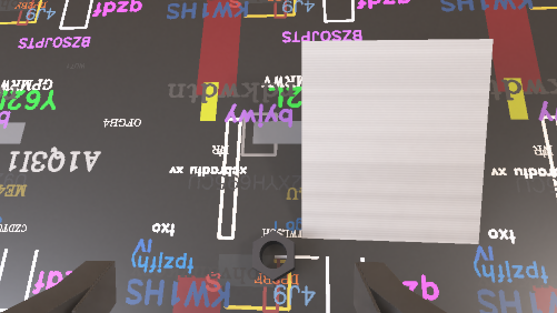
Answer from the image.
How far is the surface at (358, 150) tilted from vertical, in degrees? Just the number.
56
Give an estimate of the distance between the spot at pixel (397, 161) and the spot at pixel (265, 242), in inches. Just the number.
3
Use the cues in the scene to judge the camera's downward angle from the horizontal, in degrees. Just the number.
70
